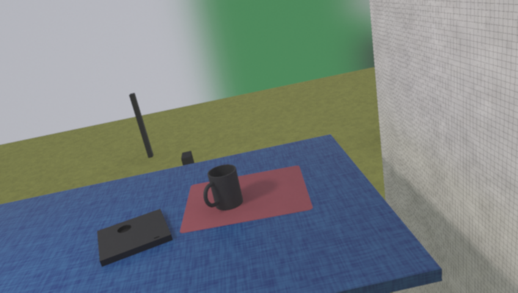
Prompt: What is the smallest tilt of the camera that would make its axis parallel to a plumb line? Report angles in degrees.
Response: 69 degrees.

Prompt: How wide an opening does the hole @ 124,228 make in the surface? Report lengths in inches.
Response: 1.3in.

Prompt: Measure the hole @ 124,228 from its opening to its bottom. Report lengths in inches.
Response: 0.4in.

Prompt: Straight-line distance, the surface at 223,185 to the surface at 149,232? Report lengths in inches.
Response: 7.6in.

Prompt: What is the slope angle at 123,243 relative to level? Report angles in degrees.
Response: 0 degrees.

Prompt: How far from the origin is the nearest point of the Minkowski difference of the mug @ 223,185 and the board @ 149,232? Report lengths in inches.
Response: 3.9in.

